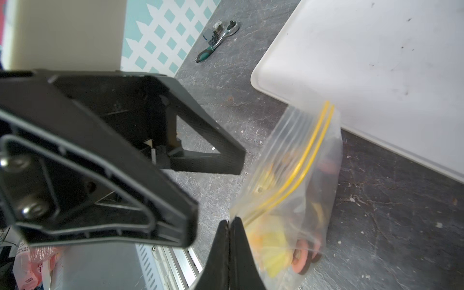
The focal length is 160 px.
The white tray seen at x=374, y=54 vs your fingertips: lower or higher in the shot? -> higher
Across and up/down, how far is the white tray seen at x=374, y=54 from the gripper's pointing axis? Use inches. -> right by 8.0, then up by 3.4
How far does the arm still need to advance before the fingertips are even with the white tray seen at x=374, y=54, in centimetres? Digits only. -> 19.1
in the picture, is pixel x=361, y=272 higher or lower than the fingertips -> lower
